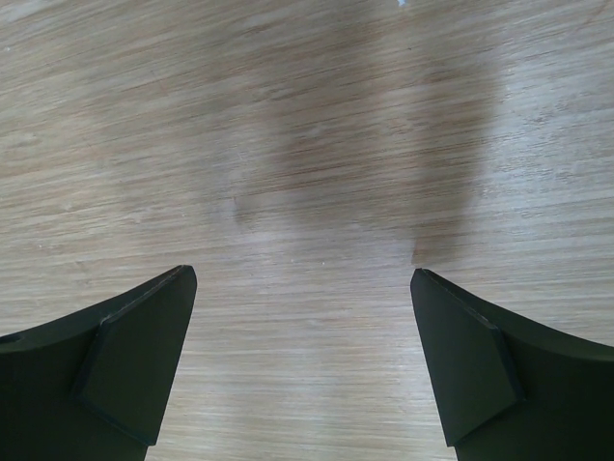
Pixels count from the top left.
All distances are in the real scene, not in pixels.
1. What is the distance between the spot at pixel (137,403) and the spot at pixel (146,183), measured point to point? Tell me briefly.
Roughly 99 millimetres in a straight line.
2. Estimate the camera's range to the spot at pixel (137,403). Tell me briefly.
101 millimetres from the camera.
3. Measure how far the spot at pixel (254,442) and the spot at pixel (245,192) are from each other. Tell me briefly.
Close to 179 millimetres.
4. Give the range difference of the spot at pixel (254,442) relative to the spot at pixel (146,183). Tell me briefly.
Roughly 80 millimetres.
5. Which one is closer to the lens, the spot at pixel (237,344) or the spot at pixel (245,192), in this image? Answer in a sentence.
The spot at pixel (245,192) is the nearer one.
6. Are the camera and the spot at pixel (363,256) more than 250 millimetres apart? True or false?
false
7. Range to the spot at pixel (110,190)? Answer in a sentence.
It's about 175 millimetres away.
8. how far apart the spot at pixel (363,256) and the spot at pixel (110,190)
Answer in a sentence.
They're about 120 millimetres apart.
